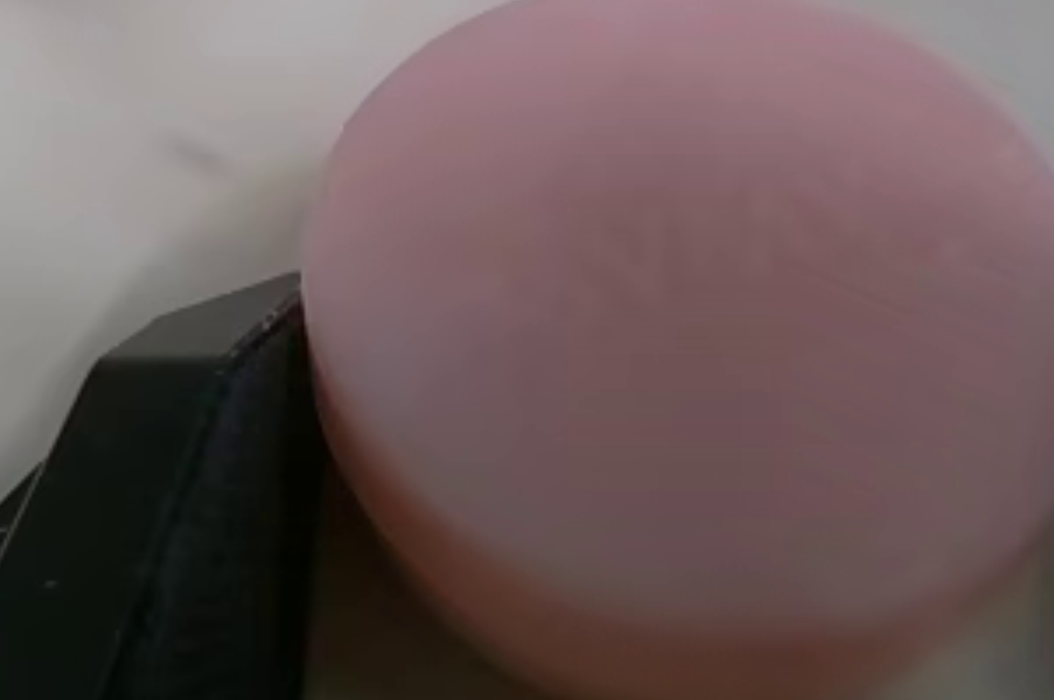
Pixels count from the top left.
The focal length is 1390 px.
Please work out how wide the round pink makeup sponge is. approx. 5.4cm
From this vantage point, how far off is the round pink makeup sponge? approx. 8.5cm
